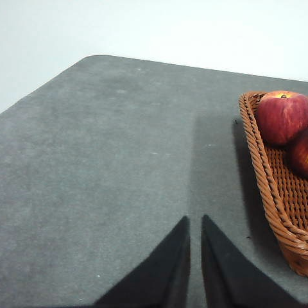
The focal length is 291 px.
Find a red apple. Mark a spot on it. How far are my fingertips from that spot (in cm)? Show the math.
Where the fingertips would meet: at (198, 224), depth ~ 12.3 cm
Red apple: at (283, 116), depth ~ 36.1 cm
Ahead = object depth - fingertip depth = 36.1 - 12.3 = 23.8 cm
Right of the fingertips ~ 10.7 cm
Down from the fingertips ~ -7.6 cm
Total distance = sqrt(ahead**2 + right**2 + down**2) = sqrt(23.8**2 + 10.7**2 + (-7.6)**2) = 27.2 cm
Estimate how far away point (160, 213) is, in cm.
28.4
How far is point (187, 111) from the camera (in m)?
0.49
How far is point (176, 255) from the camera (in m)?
0.09
